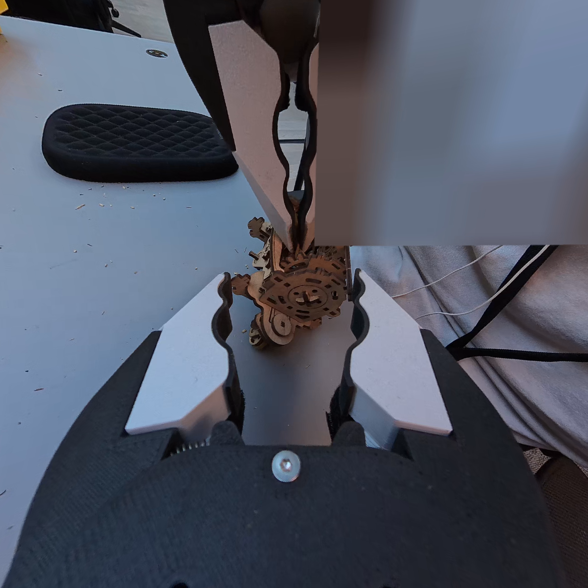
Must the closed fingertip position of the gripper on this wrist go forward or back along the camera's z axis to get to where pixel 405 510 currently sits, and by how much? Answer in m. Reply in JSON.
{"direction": "back", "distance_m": 0.109}

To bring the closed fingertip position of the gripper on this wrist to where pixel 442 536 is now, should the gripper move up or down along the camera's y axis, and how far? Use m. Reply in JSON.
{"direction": "down", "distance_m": 0.055}

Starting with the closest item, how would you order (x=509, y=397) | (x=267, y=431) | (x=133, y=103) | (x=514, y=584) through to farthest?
(x=514, y=584) < (x=267, y=431) < (x=509, y=397) < (x=133, y=103)

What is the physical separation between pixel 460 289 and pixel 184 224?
265 millimetres

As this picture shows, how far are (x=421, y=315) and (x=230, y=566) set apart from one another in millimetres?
255

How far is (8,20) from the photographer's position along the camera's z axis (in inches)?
15.33

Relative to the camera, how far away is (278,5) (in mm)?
99

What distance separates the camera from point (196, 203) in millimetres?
249

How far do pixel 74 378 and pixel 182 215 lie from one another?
15.6 centimetres

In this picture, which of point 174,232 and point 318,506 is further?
point 174,232

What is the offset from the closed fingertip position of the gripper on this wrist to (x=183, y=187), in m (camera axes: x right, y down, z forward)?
(-0.115, -0.097, 0.105)

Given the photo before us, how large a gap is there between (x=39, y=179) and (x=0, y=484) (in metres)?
0.238

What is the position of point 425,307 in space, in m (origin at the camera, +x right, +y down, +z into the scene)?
(0.133, 0.014, 0.250)

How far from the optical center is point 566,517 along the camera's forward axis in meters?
0.258

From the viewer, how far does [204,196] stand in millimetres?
258

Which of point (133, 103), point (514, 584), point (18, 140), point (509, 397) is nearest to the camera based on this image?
point (514, 584)

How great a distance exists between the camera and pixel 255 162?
0.384ft

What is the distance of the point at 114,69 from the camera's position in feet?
1.226

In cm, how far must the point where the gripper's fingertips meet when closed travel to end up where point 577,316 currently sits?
19.1

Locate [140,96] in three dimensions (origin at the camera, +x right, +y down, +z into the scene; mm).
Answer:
(-215, -278, 347)

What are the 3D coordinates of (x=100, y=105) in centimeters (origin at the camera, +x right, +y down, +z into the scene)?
(-21.6, -21.0, 27.5)

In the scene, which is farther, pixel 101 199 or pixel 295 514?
pixel 101 199

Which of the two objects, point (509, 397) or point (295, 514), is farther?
point (509, 397)

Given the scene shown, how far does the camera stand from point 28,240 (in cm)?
18.4

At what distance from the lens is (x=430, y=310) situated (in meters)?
0.248

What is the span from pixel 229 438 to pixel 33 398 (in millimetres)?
148

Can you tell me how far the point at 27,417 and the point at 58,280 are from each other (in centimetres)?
9.0
